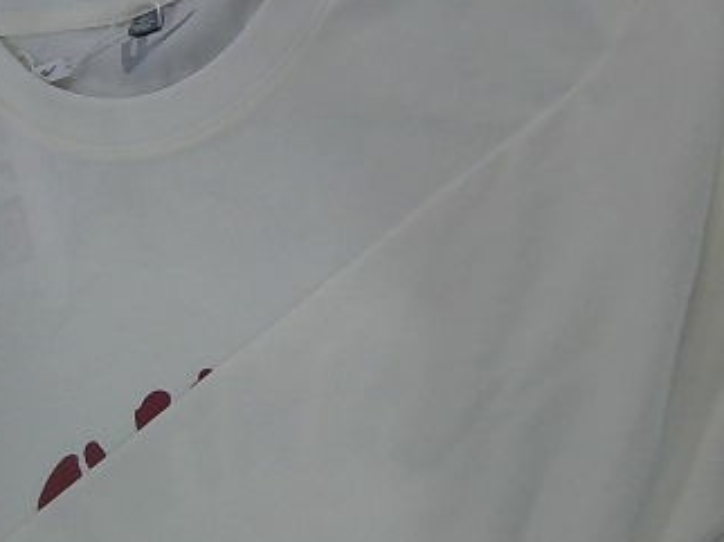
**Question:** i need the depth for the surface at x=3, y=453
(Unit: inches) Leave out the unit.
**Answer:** 17.7

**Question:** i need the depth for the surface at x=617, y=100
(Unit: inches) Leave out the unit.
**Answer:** 14.1

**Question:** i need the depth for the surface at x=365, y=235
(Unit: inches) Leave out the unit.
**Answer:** 15.4

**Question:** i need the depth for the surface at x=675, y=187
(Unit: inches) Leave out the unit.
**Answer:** 13.8

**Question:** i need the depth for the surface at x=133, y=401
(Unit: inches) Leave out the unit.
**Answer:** 16.8

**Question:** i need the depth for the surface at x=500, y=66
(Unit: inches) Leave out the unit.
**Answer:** 14.7

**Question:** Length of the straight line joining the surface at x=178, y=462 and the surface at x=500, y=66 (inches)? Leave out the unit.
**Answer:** 7.8

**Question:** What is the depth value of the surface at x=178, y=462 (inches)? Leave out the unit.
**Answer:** 16.4

